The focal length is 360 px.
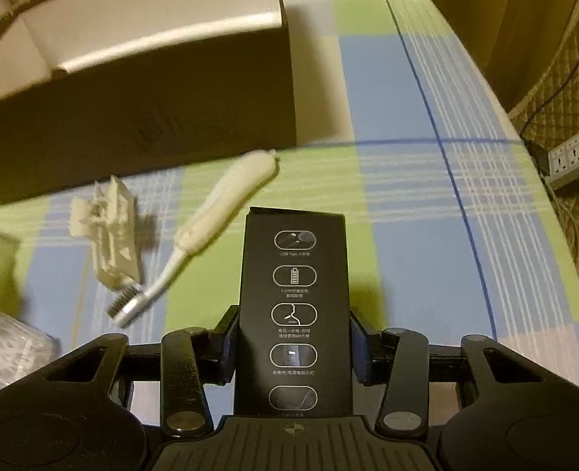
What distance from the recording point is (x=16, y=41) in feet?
1.09

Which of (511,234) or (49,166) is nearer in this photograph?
(511,234)

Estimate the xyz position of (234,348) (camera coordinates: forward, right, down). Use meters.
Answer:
(0.110, -0.017, 0.035)

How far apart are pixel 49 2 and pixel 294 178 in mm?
406

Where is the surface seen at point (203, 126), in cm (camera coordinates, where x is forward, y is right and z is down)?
(27.1, -6.6, -8.4)

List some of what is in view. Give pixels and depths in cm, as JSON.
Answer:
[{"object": "black carton", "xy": [294, 308], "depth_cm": 12.0}, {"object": "box", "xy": [122, 101], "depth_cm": 23.5}, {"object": "white toothbrush", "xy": [215, 224], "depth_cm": 26.7}]

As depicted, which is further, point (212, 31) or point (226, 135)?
point (212, 31)

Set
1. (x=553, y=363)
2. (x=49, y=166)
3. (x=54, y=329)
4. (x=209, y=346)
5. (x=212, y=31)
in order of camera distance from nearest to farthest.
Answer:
1. (x=209, y=346)
2. (x=553, y=363)
3. (x=54, y=329)
4. (x=49, y=166)
5. (x=212, y=31)

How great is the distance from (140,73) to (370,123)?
0.20 m

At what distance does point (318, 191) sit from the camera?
0.28m

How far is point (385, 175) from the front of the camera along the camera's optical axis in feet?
0.94

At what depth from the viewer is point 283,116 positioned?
0.27 metres

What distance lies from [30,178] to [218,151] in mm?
188

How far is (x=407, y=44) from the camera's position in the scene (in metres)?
0.37

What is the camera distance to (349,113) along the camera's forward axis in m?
0.32

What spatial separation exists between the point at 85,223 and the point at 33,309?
0.10 meters

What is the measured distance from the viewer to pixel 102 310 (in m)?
0.25

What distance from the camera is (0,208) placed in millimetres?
309
